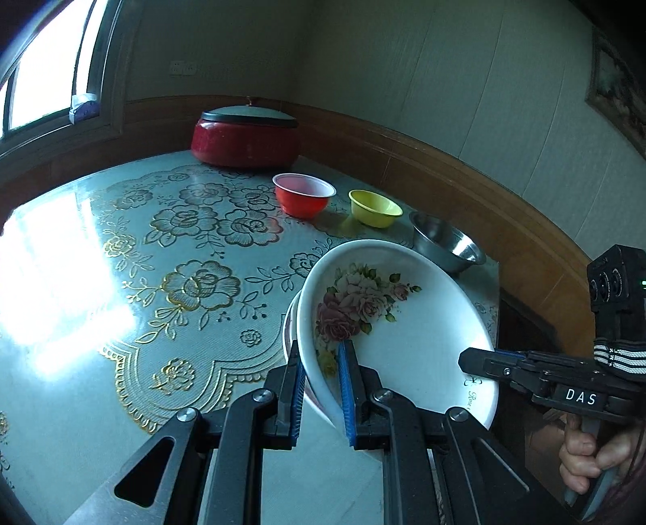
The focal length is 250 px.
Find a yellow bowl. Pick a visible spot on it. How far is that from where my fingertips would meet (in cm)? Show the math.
Where the fingertips would meet: pixel (320, 345), depth ~ 13.1 cm
Yellow bowl: pixel (375, 215), depth ~ 44.2 cm
Forward = object depth - fingertip depth = 44.2 - 13.1 = 31.1 cm
Right of the fingertips ~ 10.2 cm
Down from the fingertips ~ -15.7 cm
Total distance = sqrt(forward**2 + right**2 + down**2) = sqrt(31.1**2 + 10.2**2 + (-15.7)**2) = 36.3 cm
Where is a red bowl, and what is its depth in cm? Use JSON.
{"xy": [301, 196], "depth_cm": 37.7}
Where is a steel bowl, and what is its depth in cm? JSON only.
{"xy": [447, 238], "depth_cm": 47.1}
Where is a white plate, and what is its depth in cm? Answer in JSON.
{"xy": [409, 321], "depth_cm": 16.5}
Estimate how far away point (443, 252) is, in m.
0.369
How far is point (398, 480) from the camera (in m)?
0.043
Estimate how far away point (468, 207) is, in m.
1.057
